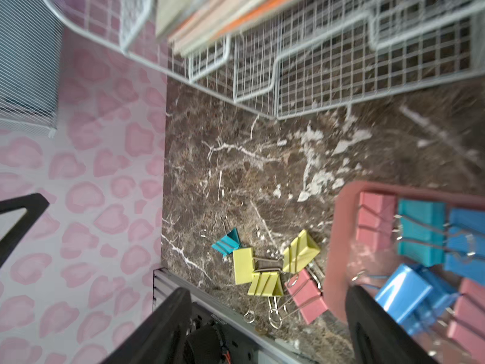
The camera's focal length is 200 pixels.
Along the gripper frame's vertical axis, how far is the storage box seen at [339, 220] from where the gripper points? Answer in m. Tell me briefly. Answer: Move the gripper 0.059 metres down.
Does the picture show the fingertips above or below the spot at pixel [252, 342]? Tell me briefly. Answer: The fingertips appear above the spot at pixel [252, 342] in the picture.
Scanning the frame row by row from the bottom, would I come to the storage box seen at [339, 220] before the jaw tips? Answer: No.
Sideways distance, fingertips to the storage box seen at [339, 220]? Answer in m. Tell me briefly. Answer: Should be 0.087 metres right.
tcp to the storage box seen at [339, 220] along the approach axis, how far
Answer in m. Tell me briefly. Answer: Something like 0.138 metres.
